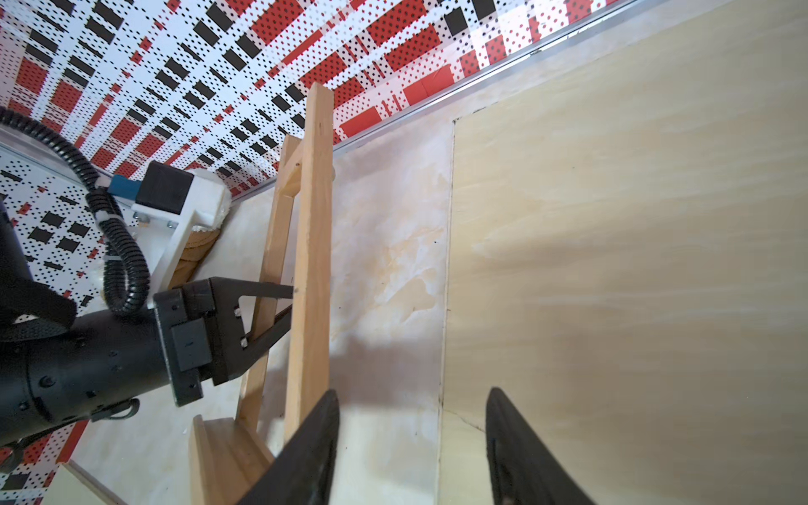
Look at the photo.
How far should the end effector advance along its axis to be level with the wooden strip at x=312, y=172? 11 centimeters.
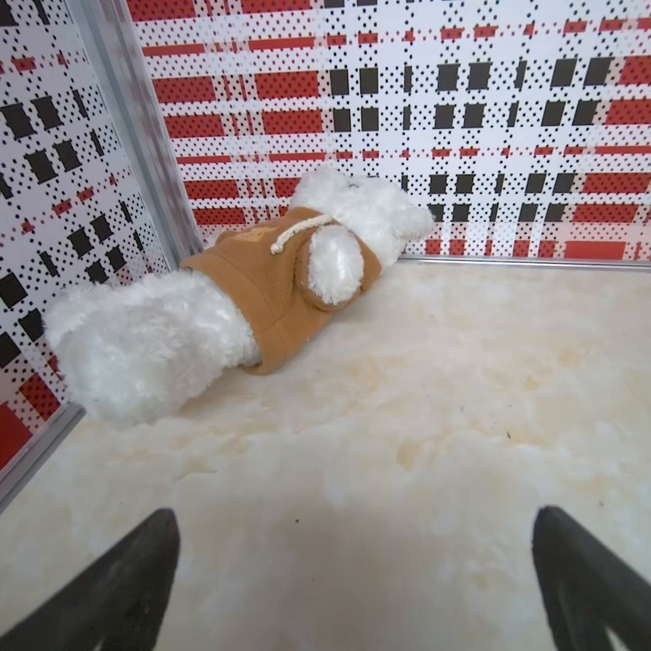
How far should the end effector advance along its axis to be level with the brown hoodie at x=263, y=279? 17 centimeters.
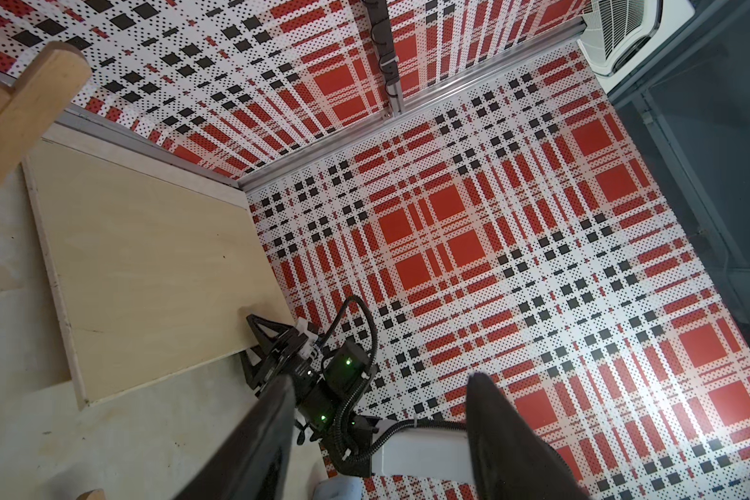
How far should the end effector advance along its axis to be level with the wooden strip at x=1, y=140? 10 centimeters.
